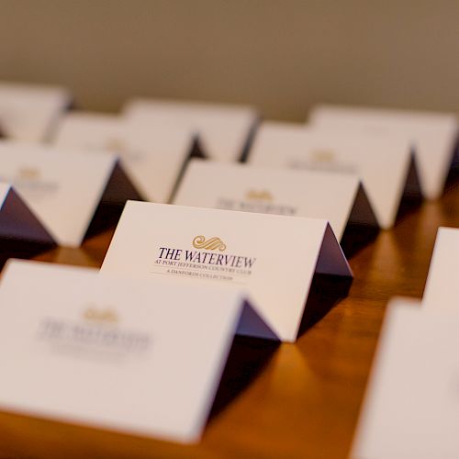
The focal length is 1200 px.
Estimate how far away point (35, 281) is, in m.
0.474
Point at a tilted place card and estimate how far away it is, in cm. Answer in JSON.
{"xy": [229, 254], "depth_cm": 50.5}
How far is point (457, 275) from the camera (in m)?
0.485
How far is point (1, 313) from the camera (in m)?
0.470
